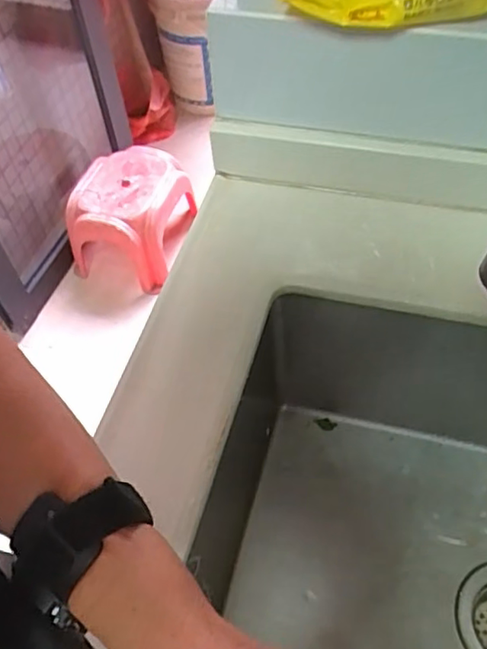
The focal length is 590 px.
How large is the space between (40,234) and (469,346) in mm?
1404

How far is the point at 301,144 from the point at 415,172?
104 millimetres

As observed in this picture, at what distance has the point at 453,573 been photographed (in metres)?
0.554

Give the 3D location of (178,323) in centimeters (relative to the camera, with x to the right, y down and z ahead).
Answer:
(-5.2, -0.1, 47.4)

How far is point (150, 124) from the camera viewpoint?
1.928m

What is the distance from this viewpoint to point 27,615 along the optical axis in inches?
10.18

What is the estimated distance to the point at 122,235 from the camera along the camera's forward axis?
4.802 ft

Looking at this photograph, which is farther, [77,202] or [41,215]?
[41,215]

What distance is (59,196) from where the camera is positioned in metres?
1.698

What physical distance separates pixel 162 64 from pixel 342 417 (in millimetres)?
1640

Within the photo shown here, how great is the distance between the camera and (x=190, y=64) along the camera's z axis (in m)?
1.909

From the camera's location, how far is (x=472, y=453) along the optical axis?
2.019 feet

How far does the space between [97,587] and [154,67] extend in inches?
76.43

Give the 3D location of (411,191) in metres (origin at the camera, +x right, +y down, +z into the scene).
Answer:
(0.152, -0.120, 0.533)

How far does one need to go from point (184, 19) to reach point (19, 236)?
0.804 meters

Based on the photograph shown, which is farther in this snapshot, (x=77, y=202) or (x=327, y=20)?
(x=77, y=202)

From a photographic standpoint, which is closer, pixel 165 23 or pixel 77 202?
pixel 77 202

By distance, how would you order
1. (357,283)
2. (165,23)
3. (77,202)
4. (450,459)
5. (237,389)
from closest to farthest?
(237,389), (357,283), (450,459), (77,202), (165,23)

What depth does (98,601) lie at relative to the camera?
0.758 feet

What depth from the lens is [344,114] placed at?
1.845ft

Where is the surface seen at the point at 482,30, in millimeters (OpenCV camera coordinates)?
(174, -214, 430)

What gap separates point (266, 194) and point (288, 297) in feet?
0.367

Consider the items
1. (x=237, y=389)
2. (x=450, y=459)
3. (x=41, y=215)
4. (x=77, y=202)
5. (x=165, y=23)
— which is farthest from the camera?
(x=165, y=23)
